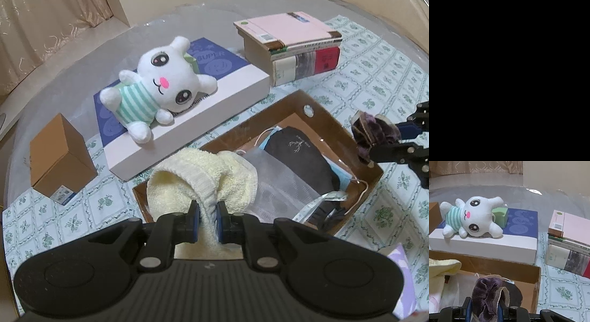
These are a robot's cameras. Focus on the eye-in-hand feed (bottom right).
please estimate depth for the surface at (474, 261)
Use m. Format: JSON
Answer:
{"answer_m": 0.363}
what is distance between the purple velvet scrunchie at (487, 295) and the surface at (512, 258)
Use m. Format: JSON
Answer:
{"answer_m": 0.297}
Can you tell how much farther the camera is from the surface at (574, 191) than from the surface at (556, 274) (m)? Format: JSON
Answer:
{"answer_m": 0.712}
